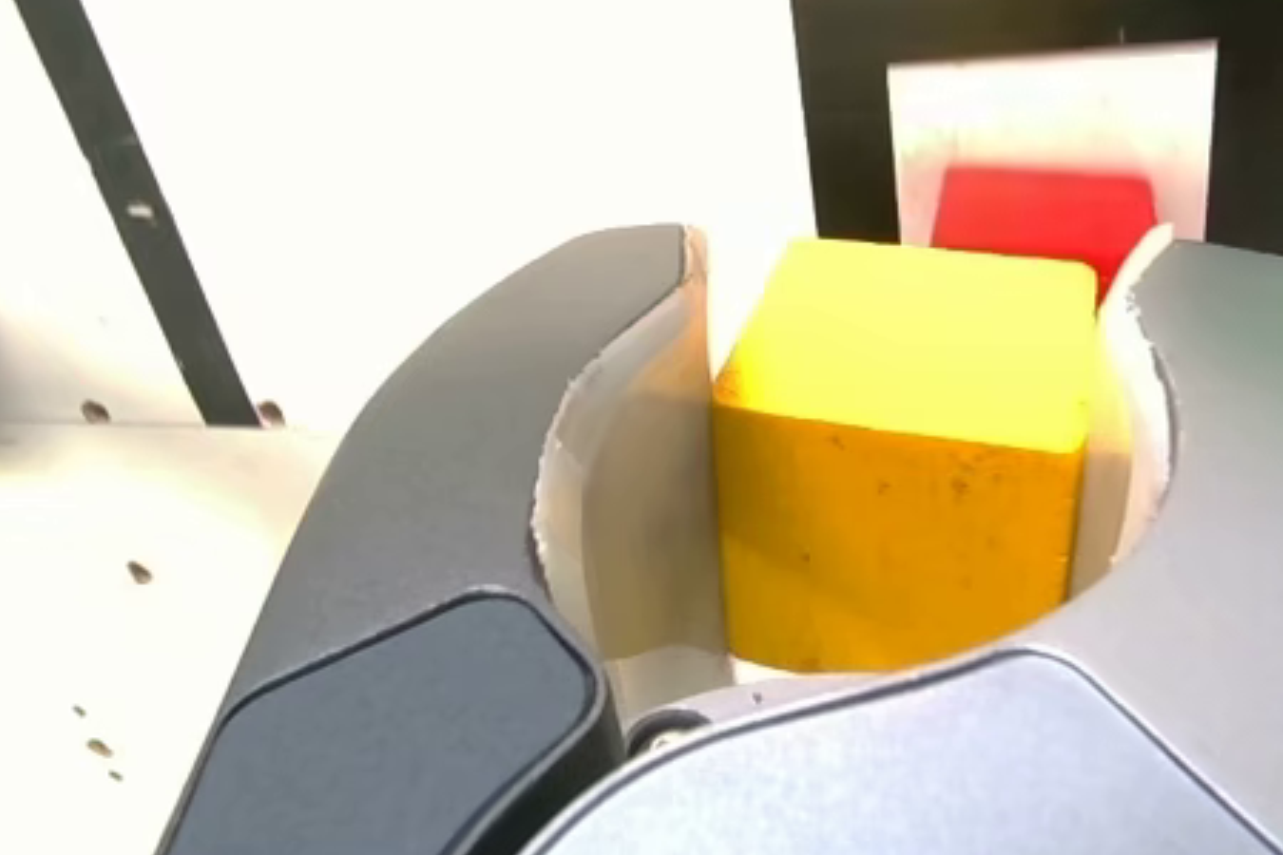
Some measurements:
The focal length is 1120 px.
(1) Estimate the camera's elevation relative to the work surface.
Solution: About 22.1 cm
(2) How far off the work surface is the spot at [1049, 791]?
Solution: About 18.2 cm
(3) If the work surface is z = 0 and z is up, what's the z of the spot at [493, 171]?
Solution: About 0.0 cm
